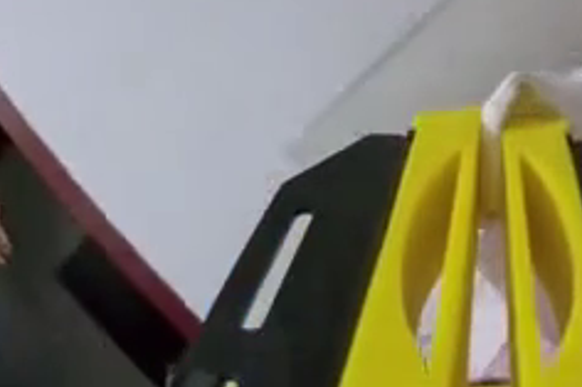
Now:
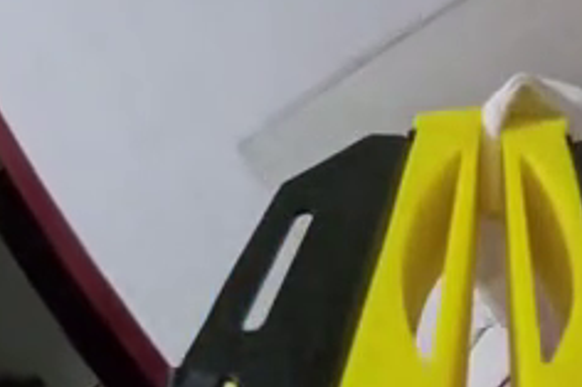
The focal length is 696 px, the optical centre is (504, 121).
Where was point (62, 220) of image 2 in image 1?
[132, 255]
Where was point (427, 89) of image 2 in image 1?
[441, 75]
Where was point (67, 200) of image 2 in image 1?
[134, 236]
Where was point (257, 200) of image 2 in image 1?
hidden
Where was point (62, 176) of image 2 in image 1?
[126, 213]
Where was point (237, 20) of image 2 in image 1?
[265, 39]
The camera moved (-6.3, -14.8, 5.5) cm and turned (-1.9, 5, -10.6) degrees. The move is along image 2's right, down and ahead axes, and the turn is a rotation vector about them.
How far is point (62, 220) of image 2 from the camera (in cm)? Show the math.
Same point in image 1: (132, 255)
Lens distortion: too large to triangulate
Depth by eye ≈ 154.1 cm
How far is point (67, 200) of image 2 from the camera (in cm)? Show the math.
Same point in image 1: (134, 236)
Lens distortion: too large to triangulate
Depth by eye ≈ 153.6 cm
